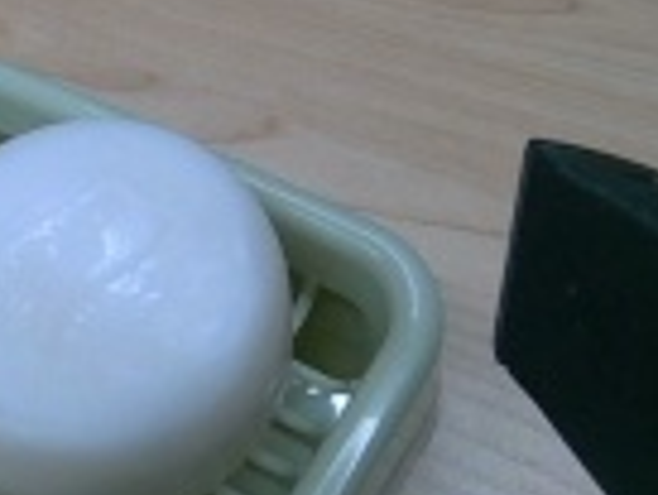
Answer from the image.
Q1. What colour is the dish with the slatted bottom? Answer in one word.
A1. Green

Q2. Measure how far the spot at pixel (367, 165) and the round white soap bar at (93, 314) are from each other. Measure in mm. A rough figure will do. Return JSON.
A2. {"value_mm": 96}

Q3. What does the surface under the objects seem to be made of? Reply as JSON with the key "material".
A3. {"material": "wood or wood-effect laminate"}

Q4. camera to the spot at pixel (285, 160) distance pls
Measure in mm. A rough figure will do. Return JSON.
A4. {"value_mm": 238}

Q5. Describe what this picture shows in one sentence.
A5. A round white bar of soap sits in a pale green soap dish on a light wood-grain surface, with a black gripper finger at the right edge.

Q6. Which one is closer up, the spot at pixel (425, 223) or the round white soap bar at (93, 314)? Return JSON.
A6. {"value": "round white soap bar at (93, 314)"}

